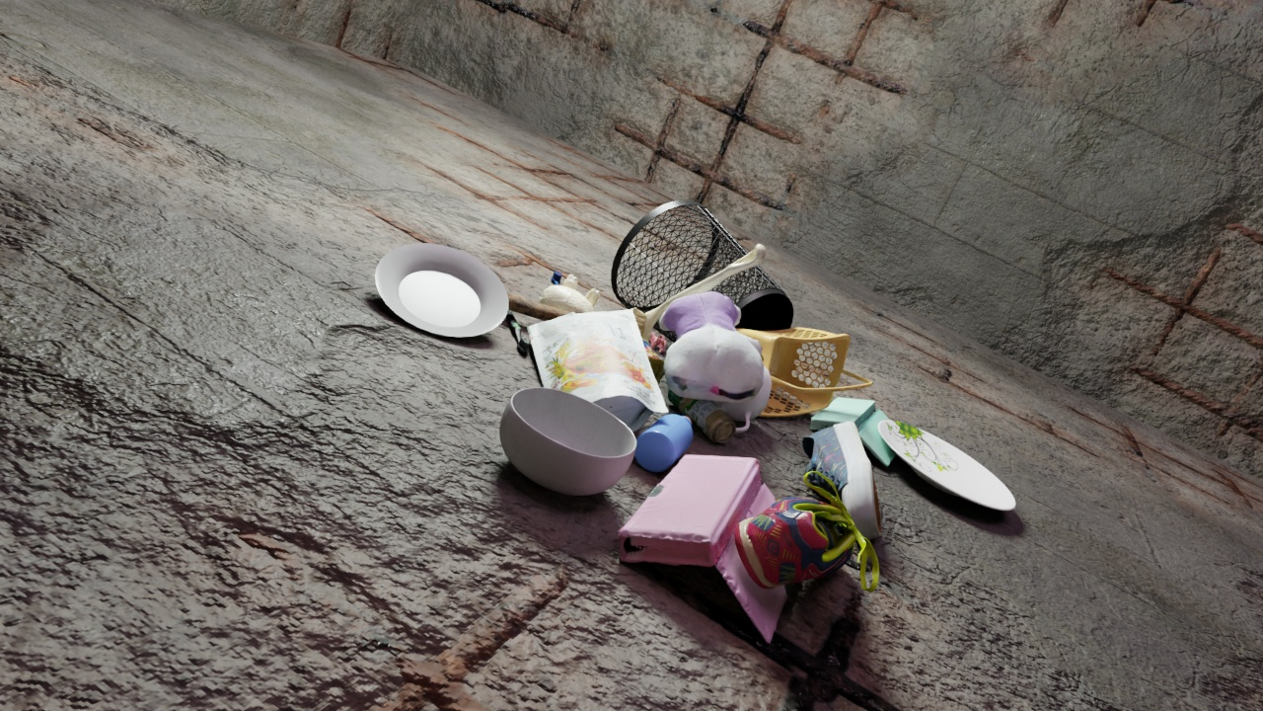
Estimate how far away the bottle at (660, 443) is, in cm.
104.8
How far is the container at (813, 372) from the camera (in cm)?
135.7
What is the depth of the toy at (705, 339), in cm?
120.2
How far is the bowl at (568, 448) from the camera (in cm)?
88.5
